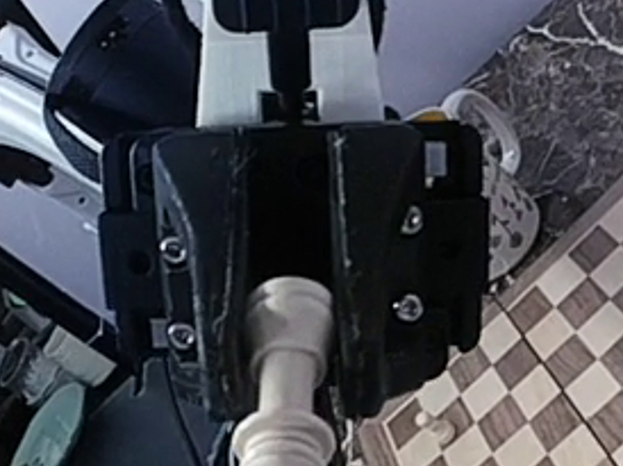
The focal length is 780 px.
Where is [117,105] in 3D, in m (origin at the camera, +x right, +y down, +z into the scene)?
(-0.068, -0.044, 0.265)

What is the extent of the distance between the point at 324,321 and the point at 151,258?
3.50 inches

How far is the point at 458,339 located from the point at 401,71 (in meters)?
0.72

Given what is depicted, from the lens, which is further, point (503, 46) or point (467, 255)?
point (503, 46)

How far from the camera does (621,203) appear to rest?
50.3 centimetres

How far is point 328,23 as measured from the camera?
181mm

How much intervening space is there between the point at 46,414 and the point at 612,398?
0.87 m

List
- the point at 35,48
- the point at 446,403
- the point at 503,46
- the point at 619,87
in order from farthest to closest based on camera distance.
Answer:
the point at 503,46 > the point at 619,87 > the point at 446,403 > the point at 35,48

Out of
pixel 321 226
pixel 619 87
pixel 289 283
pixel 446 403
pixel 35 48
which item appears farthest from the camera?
pixel 619 87

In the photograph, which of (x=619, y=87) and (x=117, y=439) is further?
(x=117, y=439)

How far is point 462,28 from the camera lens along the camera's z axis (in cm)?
86.3

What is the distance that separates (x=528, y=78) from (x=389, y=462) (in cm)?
41.3

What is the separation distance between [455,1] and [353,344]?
0.78 metres

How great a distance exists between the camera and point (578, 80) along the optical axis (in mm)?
672

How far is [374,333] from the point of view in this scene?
0.460ft

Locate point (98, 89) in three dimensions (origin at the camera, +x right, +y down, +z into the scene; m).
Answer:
(-0.074, -0.050, 0.263)

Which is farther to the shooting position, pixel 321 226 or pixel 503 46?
pixel 503 46

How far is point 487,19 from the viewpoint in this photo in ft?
2.83

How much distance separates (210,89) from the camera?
214 millimetres

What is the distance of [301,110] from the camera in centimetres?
20.6

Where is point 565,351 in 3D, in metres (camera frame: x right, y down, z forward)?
(0.157, 0.073, 0.462)

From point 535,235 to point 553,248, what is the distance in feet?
0.17

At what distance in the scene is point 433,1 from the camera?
2.766 feet
